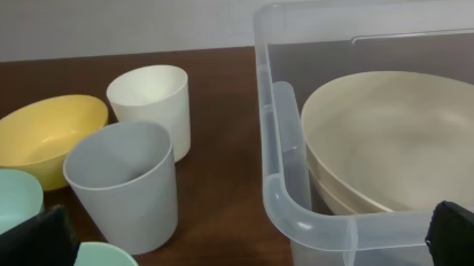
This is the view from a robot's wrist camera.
how far the yellow bowl at pixel (26,143) from the cup at pixel (118,165)
Use cm. Answer in JSON. -> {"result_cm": 16.8}
Does the cup at pixel (118,165) have a width larger than 4.2 cm? Answer in JSON. -> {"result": true}
How much length does the cup at pixel (118,165) have? Use cm. Answer in JSON. -> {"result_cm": 9.9}
Which object, the cup at pixel (118,165) or the yellow bowl, has more distance to the camera? Answer in JSON. -> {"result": "yellow bowl"}
